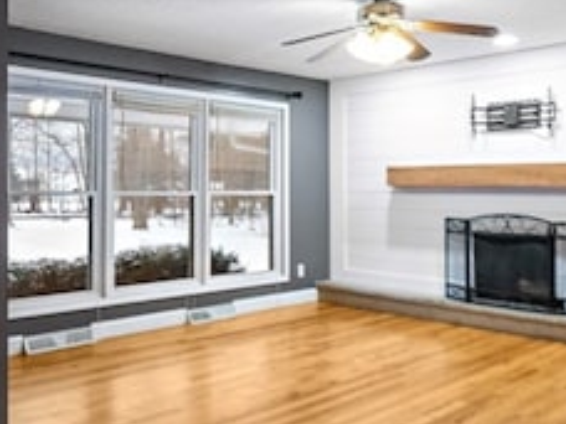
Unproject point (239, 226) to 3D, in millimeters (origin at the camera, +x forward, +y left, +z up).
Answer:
(6727, 494, -138)

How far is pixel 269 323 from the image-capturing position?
616 centimetres

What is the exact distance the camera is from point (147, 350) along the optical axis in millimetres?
4980

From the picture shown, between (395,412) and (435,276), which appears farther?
(435,276)

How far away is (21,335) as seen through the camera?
4.74m

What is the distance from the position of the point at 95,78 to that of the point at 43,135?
2.12ft

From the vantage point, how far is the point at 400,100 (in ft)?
22.8

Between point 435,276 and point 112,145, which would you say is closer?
point 112,145

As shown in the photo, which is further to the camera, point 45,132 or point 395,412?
point 45,132

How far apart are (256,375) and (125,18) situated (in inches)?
103

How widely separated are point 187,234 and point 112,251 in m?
0.94

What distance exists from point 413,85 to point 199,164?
2.31 m

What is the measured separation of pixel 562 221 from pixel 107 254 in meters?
3.84

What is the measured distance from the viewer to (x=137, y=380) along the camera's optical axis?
4.22 meters

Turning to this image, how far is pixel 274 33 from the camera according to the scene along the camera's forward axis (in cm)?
516

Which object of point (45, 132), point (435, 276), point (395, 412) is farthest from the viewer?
point (435, 276)

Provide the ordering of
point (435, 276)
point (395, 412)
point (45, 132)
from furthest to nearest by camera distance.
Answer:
point (435, 276)
point (45, 132)
point (395, 412)

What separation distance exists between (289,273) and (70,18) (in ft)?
12.0

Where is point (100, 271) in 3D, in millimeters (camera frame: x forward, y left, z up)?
(5314, 1535, -490)

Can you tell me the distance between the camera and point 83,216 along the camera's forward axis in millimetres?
5237

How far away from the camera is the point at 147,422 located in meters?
3.49

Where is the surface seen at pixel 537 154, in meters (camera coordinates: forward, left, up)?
(6.27, -2.12, 0.53)

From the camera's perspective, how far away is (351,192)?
7.40 m
